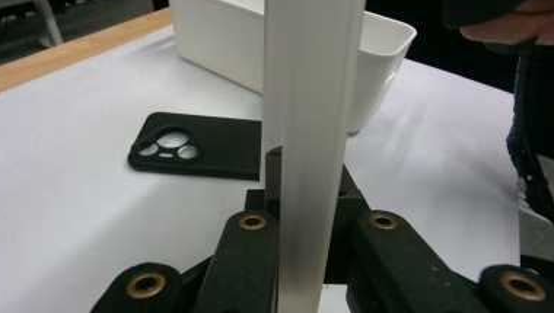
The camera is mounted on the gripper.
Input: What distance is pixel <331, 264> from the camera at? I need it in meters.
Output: 0.085 meters
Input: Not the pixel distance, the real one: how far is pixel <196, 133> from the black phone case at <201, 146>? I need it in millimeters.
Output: 21 millimeters
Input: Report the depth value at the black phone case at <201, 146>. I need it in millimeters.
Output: 284 millimeters
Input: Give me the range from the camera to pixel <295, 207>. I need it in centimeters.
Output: 7.2 centimeters
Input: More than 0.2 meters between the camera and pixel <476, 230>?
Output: Yes
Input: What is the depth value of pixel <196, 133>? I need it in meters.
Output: 0.298 meters
